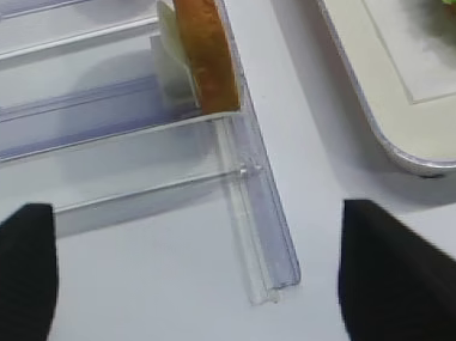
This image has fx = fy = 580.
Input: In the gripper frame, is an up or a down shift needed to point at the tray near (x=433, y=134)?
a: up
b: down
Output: b
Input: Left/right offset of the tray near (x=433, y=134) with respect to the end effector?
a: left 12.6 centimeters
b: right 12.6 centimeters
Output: b
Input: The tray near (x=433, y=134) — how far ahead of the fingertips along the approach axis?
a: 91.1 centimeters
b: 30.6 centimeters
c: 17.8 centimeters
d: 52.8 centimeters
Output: c
